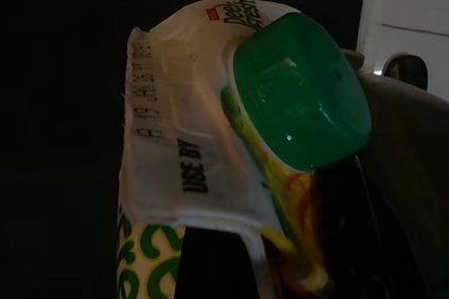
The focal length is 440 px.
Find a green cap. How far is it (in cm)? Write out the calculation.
Position in the image: (301, 94)
Opposite edges: (263, 29), (339, 159)
Size in the image = √((339 − 263)² + (159 − 29)²) = 151 px
True size ≈ 2.4 cm
Depth = focal length × true size / size in the image = 440 × 2.4 / 151 = 7.0 cm
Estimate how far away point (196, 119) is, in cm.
7.1
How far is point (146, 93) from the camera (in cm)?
7.4
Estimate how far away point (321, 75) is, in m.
0.066
